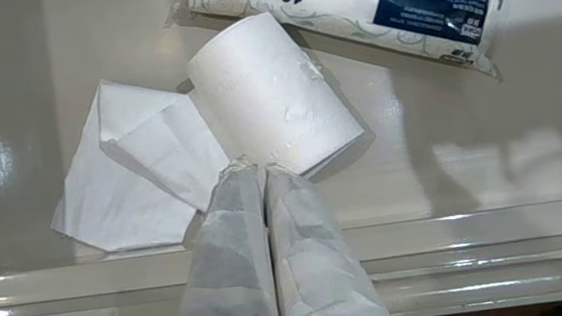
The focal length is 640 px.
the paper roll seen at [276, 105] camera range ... 40.0 cm
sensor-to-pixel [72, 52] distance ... 44.8 cm
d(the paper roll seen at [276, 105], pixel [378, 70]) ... 9.5 cm
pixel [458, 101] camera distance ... 45.8 cm
